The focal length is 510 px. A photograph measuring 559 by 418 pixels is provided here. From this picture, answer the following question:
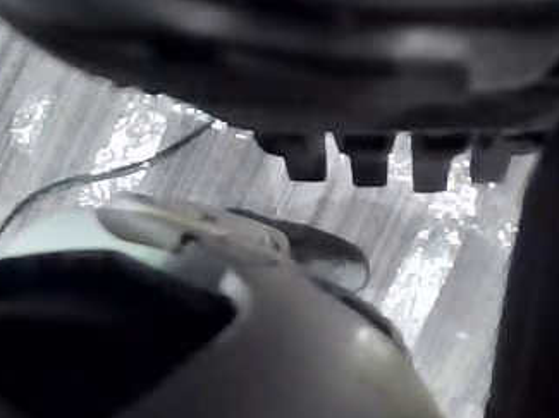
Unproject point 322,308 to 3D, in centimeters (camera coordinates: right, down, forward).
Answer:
(0.7, 1.6, 8.0)

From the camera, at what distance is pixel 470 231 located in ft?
1.923

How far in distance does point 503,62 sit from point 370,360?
4.7 centimetres

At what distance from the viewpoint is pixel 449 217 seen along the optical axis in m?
0.590

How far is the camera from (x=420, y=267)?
600mm

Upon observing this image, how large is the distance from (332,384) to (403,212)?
0.552 metres

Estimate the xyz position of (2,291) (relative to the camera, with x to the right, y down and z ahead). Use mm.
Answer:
(-25, 8, 54)

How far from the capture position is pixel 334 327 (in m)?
0.076

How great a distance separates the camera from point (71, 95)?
0.657 m

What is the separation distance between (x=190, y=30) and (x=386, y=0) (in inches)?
0.77

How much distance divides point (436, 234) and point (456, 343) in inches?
5.50

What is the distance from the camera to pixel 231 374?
6.3 cm

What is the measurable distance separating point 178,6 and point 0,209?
698 millimetres

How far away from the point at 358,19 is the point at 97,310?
0.118 feet

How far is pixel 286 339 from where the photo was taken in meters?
0.070

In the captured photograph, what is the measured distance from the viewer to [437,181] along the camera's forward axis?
11.1 cm

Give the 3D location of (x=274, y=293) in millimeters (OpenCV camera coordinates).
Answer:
(-1, 13, 79)

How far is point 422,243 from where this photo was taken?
598 mm
